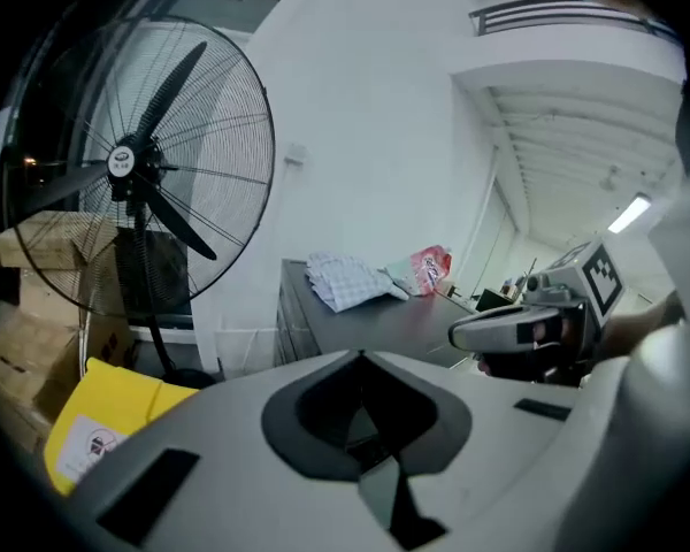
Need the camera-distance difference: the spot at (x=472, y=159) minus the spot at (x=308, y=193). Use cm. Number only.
44.3
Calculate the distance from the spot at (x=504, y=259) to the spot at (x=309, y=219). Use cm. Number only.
499.8
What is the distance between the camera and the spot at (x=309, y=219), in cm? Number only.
78.7
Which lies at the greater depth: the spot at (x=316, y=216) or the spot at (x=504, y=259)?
spot at (x=504, y=259)
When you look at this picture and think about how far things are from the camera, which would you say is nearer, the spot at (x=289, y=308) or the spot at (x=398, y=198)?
spot at (x=289, y=308)
